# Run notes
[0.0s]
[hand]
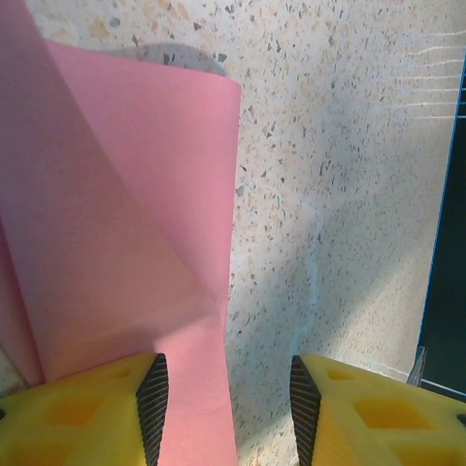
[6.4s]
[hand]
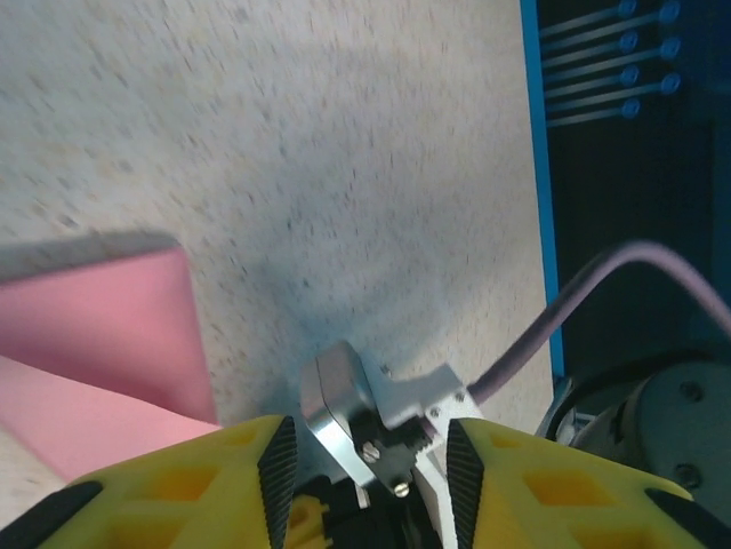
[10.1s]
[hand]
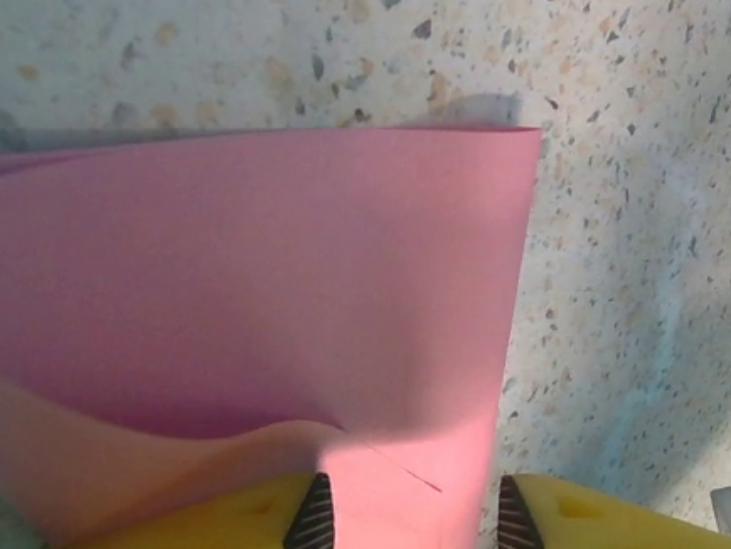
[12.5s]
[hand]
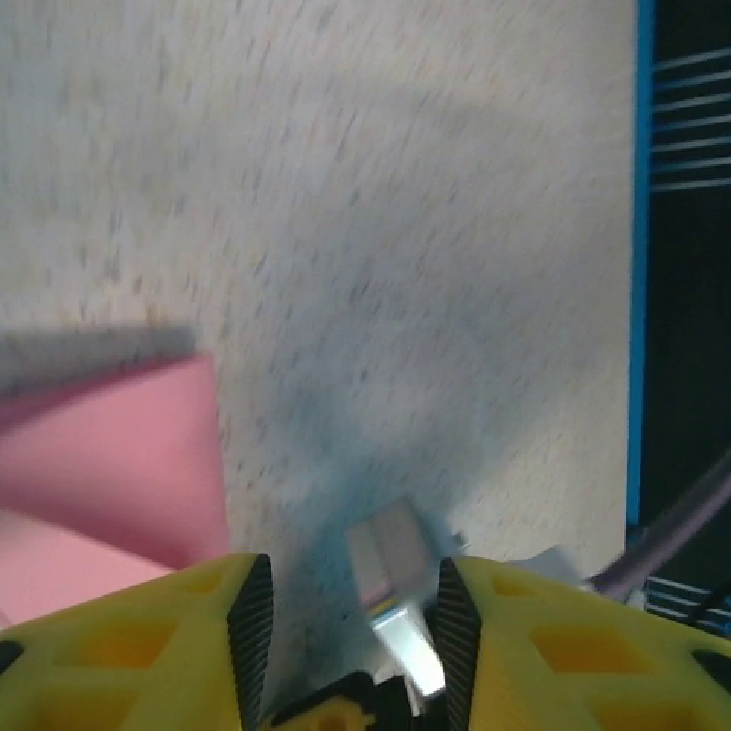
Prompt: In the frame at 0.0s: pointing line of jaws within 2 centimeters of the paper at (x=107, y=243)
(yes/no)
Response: No

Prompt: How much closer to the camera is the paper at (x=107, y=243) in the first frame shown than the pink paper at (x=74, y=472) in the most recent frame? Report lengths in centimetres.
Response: 7 centimeters

